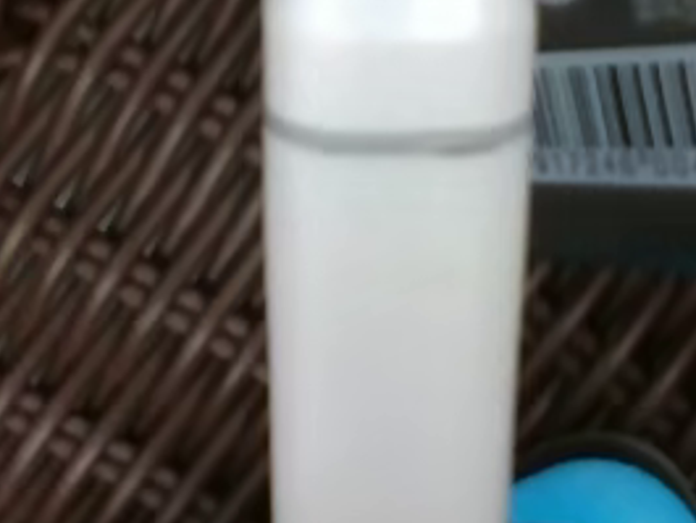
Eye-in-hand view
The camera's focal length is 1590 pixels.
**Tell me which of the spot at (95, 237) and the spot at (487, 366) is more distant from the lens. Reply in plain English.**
Looks like the spot at (95, 237).

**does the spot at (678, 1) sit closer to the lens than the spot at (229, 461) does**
Yep

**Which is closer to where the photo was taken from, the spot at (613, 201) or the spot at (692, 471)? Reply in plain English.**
I'd say the spot at (613, 201).

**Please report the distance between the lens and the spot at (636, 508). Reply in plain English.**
Maybe 14.6 centimeters.

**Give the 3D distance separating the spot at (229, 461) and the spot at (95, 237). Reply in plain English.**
Straight line: 2.9 centimeters.

